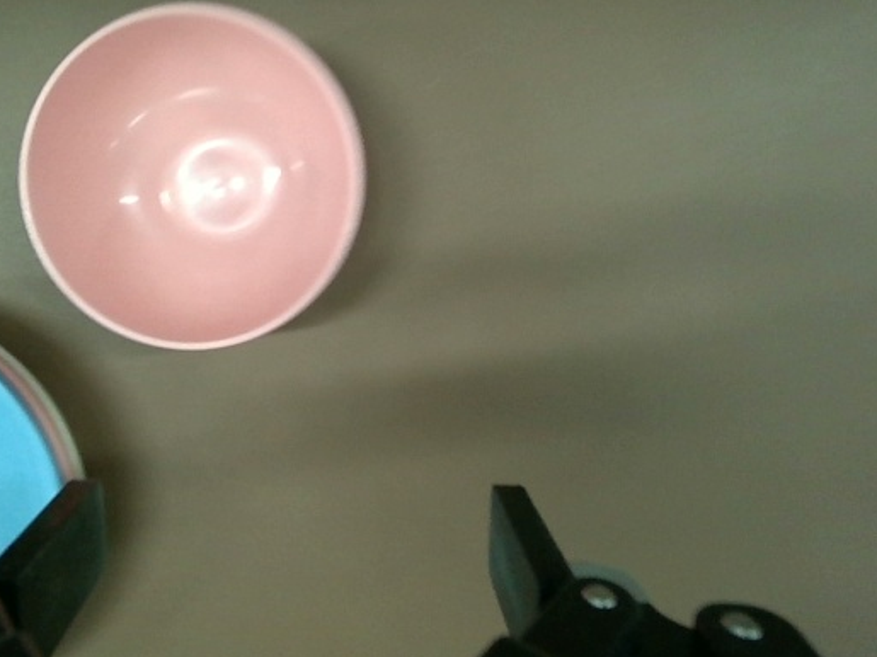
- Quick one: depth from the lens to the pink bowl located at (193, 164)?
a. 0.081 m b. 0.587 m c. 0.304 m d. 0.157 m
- c.
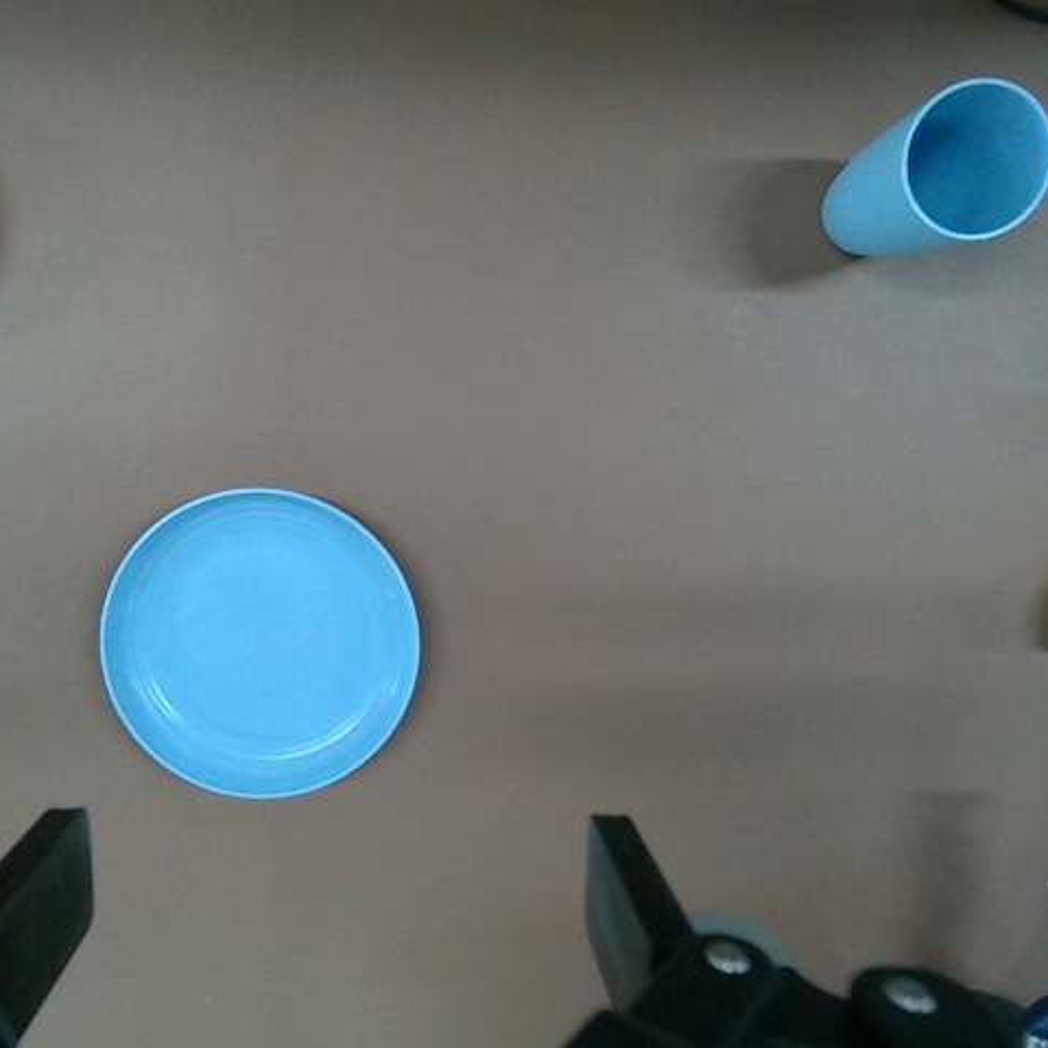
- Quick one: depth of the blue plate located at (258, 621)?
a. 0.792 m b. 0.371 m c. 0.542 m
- c.
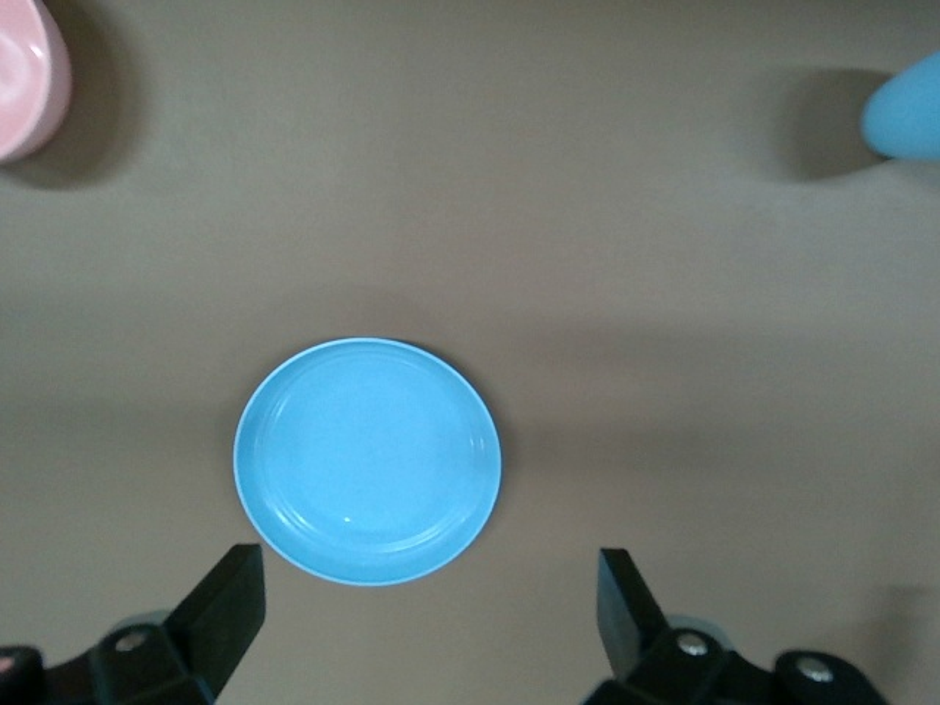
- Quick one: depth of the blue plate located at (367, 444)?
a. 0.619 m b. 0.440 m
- b.
